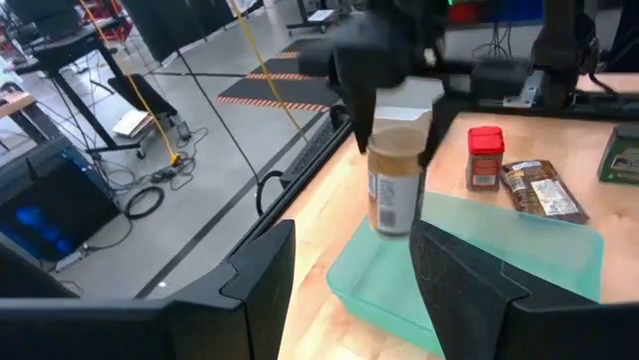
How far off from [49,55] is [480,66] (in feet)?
9.604

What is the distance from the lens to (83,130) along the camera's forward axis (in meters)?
2.862

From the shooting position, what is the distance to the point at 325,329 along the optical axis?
40.2 cm

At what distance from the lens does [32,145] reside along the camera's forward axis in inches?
85.20

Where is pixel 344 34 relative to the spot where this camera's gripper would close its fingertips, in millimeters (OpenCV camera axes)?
(5, -120, 110)

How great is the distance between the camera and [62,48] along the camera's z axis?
7.212 ft

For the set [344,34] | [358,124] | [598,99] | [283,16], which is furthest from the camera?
[283,16]

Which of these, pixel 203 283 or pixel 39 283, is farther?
pixel 39 283

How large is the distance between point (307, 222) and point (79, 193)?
2.054 m

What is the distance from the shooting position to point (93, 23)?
2.305 meters

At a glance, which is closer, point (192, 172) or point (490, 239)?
point (490, 239)

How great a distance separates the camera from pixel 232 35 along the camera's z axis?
4.977 m

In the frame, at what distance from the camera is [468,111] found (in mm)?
674

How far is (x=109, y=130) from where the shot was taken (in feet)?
9.528

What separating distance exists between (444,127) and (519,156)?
37.3 cm

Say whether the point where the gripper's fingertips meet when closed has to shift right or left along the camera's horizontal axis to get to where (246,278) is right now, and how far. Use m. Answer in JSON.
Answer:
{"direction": "left", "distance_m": 0.026}

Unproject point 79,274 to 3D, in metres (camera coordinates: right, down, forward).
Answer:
(-1.390, 0.523, 1.832)

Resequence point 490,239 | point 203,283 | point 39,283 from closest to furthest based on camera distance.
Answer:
1. point 203,283
2. point 490,239
3. point 39,283

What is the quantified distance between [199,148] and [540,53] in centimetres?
247.4

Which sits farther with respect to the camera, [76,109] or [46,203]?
[76,109]

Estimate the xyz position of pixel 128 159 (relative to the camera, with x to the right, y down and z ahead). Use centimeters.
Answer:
(-164.4, -20.0, 272.5)

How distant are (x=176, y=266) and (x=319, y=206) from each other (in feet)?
4.628

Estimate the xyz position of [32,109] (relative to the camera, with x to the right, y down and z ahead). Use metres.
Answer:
(-1.766, -0.448, 1.952)

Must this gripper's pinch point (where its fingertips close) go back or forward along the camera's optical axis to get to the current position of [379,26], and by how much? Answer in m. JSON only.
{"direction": "forward", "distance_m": 0.103}

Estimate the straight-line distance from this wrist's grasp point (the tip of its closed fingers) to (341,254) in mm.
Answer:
311

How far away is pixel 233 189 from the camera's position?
6.817 ft

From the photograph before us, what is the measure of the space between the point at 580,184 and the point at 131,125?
3.086 meters
